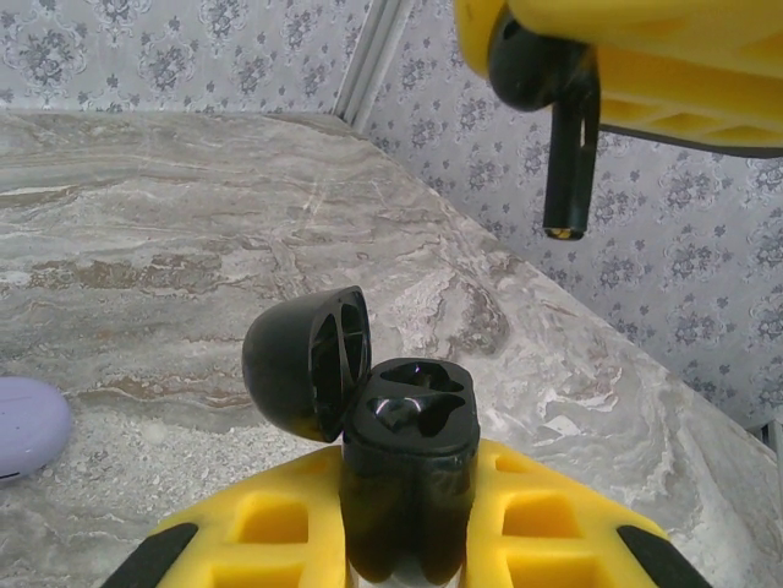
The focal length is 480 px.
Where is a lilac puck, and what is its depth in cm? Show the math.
Pixel: (33, 409)
Opposite edges: (35, 381), (35, 471)
Apparent size = 471 - 381 = 90 px
Physical size ~ 4.2 cm
Depth = focal length * physical size / apparent size = 480 * 4.2 / 90 = 22.4 cm
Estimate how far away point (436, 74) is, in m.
0.701
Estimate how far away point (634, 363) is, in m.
0.534
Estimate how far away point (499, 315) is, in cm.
48.9
